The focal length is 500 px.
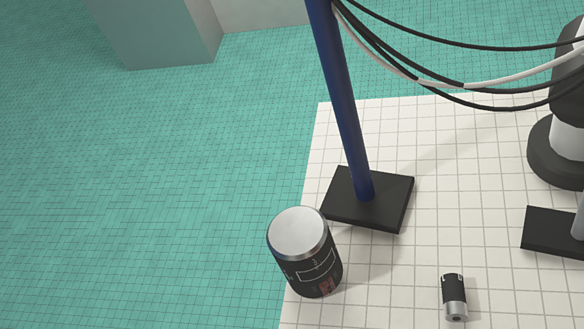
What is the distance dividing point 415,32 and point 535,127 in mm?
319

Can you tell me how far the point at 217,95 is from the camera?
2.126m

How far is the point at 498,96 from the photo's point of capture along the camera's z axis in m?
0.775

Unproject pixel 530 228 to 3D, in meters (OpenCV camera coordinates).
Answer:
(0.290, 0.077, 0.614)

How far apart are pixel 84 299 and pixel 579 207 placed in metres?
1.525

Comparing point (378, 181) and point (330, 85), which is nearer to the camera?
point (330, 85)

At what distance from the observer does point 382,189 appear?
2.306ft

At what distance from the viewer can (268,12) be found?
88.90 inches

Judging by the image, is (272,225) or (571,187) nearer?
(272,225)

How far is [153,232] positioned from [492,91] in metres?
1.469

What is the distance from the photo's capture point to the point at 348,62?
204.6 cm

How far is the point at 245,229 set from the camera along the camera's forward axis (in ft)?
5.436

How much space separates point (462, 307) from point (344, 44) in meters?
1.694

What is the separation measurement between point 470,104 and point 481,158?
23.8 centimetres

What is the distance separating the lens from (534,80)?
1742mm

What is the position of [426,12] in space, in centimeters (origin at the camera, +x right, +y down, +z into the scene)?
(56.6, -63.7, 212.0)

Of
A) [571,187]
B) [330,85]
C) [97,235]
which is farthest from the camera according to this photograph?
[97,235]

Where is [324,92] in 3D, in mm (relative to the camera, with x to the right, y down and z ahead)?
(126, -282, 1973)

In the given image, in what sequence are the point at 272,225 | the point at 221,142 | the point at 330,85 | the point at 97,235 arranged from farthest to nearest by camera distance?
the point at 221,142 → the point at 97,235 → the point at 272,225 → the point at 330,85

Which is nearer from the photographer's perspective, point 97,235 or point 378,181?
point 378,181

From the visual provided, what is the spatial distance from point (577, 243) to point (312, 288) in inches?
12.38

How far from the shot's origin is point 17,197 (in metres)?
2.042

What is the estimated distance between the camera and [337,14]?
0.472 metres
